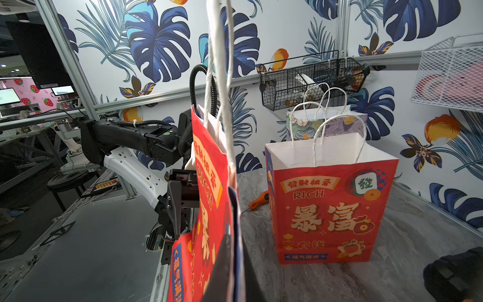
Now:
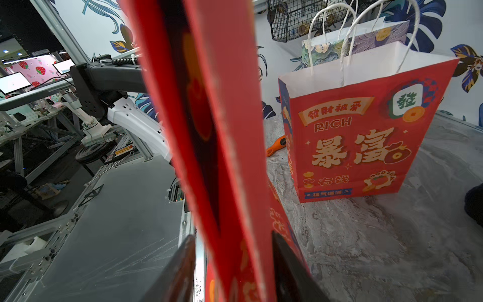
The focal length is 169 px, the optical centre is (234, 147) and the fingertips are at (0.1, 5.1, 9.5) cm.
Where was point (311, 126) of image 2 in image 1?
[291, 194]
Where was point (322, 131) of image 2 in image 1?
[300, 199]
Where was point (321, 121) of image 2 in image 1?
[299, 191]
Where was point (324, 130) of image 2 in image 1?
[301, 199]
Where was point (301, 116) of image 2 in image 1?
[282, 185]
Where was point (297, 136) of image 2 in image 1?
[278, 200]
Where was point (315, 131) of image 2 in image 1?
[294, 198]
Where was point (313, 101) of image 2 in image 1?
[292, 174]
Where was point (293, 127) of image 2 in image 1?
[275, 192]
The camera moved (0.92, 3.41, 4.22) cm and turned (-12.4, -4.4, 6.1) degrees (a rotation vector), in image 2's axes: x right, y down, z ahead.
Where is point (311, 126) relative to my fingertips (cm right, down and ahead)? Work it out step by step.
Same point in image 1: (291, 194)
Lens distortion: small, but non-square pixels can throw off triangulation
Estimated depth ≈ 29.3 cm
Right of the camera ≈ 13.5 cm
Down from the camera ≈ -3.4 cm
From the fingertips = (right, down, depth) - fingertips = (13.5, -3.4, 29.3) - (0.1, 5.1, 9.5) = (13.4, -8.5, 19.8) cm
Between the fingers? no
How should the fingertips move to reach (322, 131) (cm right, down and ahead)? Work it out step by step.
Same point in image 1: (300, 199)
Lens distortion: small, but non-square pixels can throw off triangulation
Estimated depth ≈ 29.8 cm
Right of the camera ≈ 15.7 cm
Down from the camera ≈ -2.6 cm
From the fingertips = (right, down, depth) - fingertips = (15.7, -2.6, 29.8) - (0.1, 5.1, 9.5) = (15.6, -7.7, 20.3) cm
Between the fingers? no
